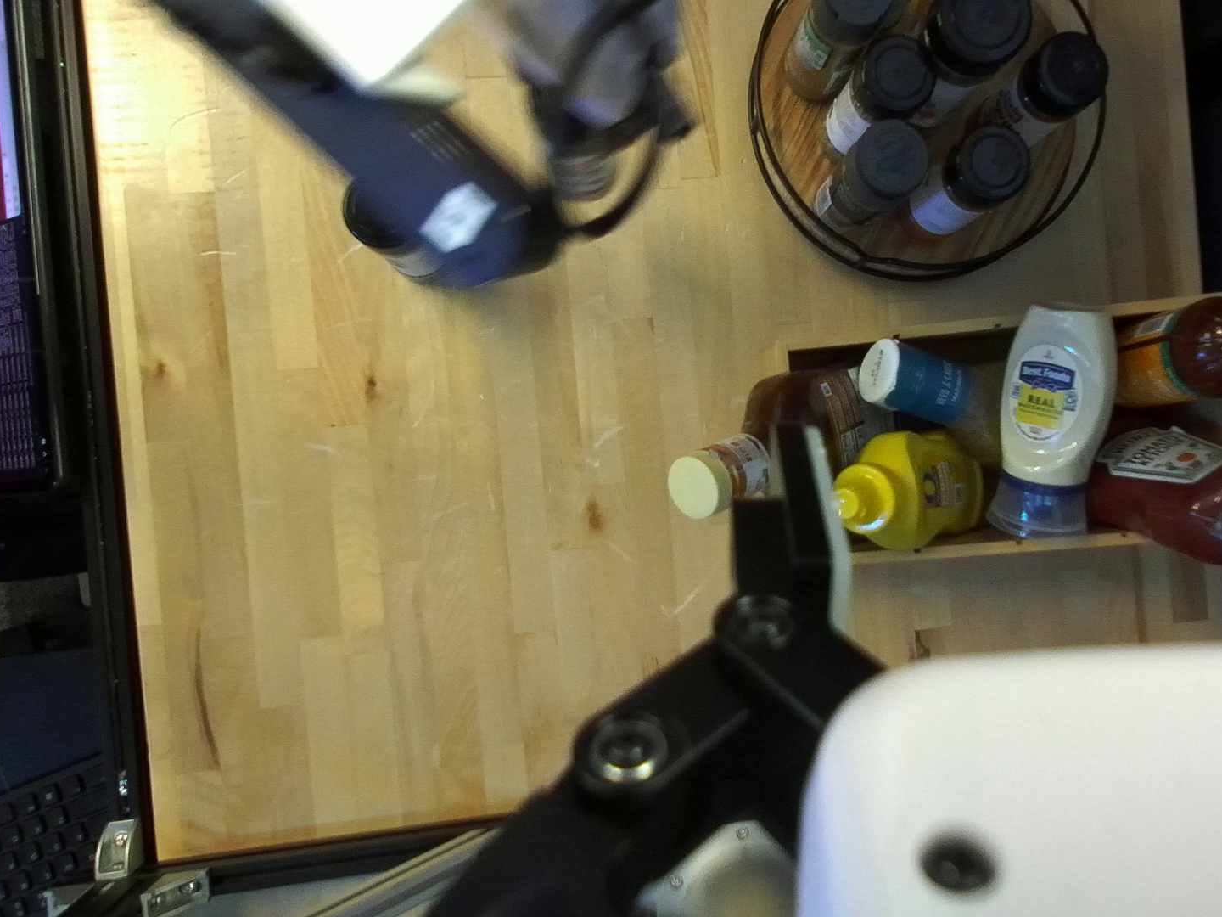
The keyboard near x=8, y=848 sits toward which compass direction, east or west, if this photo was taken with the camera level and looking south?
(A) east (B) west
A
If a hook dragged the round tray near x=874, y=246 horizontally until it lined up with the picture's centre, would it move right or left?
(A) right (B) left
B
